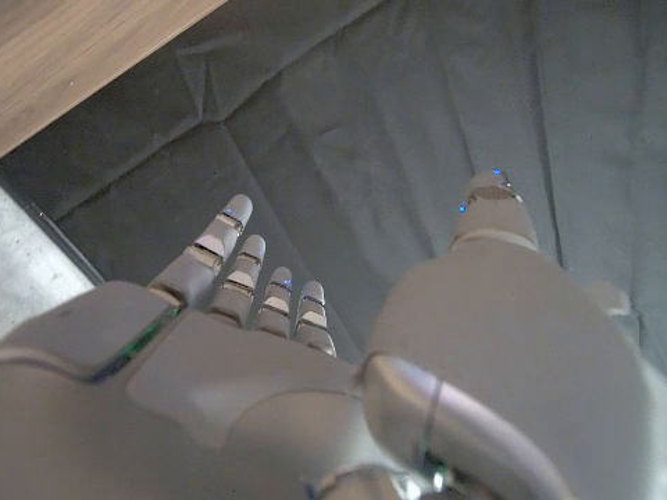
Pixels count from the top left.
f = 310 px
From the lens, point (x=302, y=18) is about 38.5 cm away.
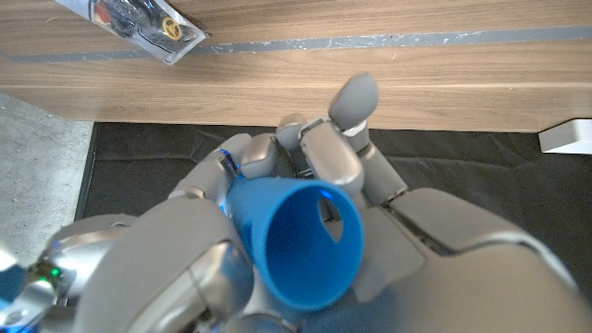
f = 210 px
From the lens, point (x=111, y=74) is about 41.5 cm away.
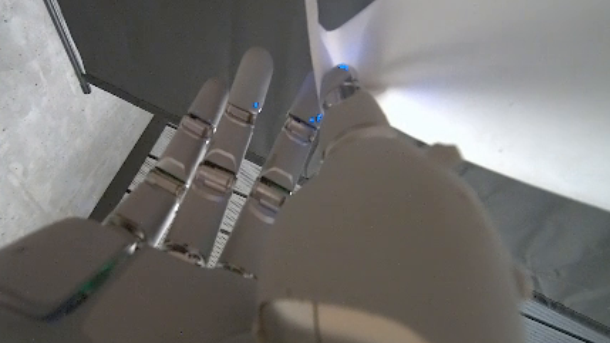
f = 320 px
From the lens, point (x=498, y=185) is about 60.6 cm away.
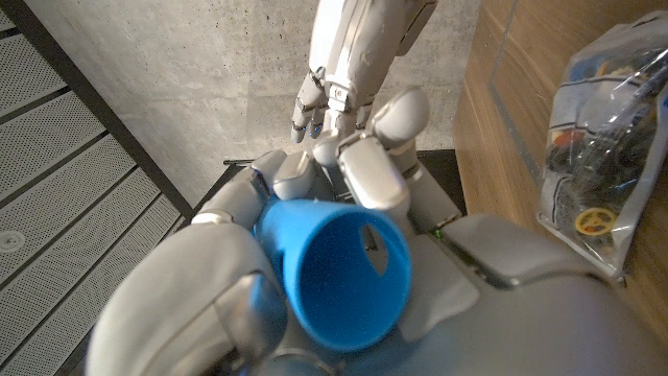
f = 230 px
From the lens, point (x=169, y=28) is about 80.1 cm away.
